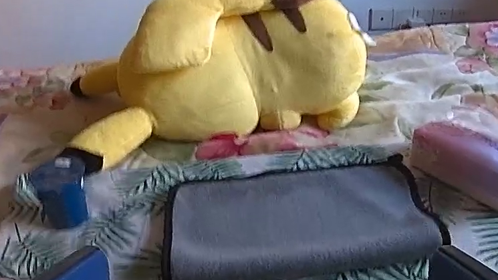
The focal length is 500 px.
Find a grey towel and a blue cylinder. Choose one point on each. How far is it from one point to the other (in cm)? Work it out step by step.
Grey towel: at (301, 221), depth ~ 53.1 cm
Blue cylinder: at (64, 194), depth ~ 50.7 cm
Difference in the image plane ~ 25.9 cm
Depth difference = 53.1 - 50.7 = 2.4 cm
Straight-line distance = sqrt(difference in the image plane**2 + depth difference**2) = sqrt(25.9**2 + 2.4**2) = 26.0 cm
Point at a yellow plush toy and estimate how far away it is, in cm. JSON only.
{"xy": [248, 68], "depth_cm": 71.8}
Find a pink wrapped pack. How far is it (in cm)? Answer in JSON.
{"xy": [475, 164], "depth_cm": 54.9}
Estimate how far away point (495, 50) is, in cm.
98.6
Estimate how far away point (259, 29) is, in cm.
72.3
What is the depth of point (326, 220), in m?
0.529
